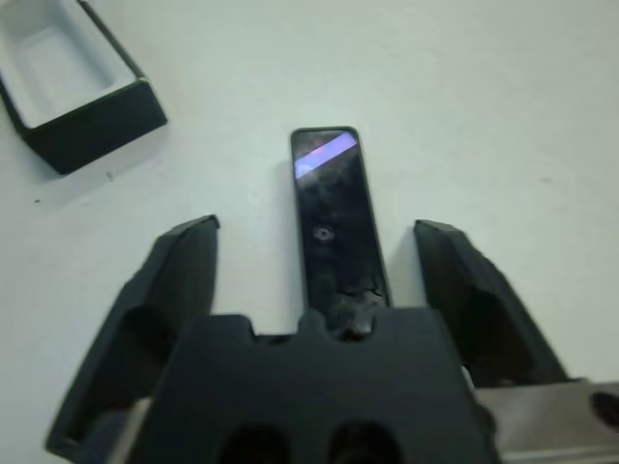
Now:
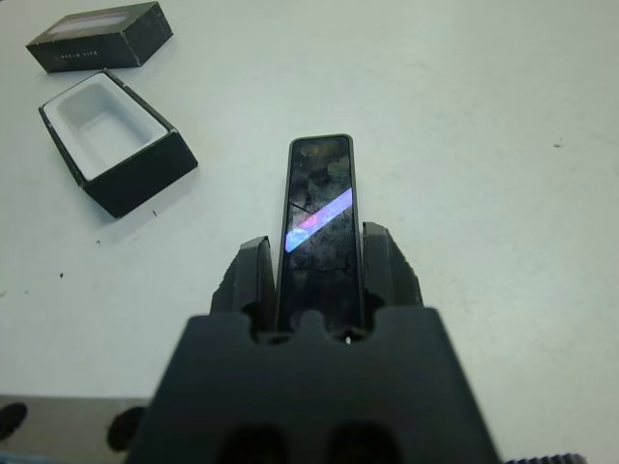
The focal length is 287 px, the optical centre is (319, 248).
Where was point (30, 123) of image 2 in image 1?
out of view
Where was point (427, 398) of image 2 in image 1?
on the gripper
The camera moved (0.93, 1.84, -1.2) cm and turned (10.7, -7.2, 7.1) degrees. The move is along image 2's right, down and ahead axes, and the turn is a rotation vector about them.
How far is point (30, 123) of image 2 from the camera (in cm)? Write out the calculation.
Same point in image 1: out of view, so can't triangulate
Estimated depth ≈ 20.8 cm
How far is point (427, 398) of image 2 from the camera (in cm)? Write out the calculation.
Same point in image 1: it moves with the camera, so can't triangulate
Estimated depth ≈ 4.7 cm
